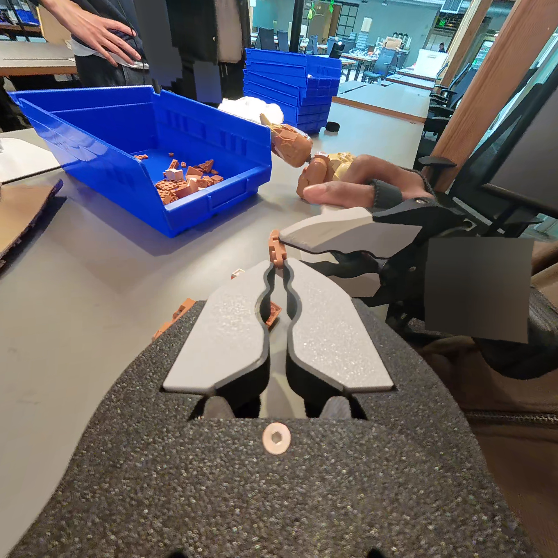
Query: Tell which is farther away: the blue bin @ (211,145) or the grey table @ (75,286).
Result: blue bin
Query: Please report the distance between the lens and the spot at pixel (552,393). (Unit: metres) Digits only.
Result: 0.144
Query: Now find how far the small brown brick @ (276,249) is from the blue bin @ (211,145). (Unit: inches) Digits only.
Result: 14.9
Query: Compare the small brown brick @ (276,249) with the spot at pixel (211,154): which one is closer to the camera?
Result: small brown brick @ (276,249)
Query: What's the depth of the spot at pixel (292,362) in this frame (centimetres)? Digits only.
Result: 7.1
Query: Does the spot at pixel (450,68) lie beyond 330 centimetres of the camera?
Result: yes
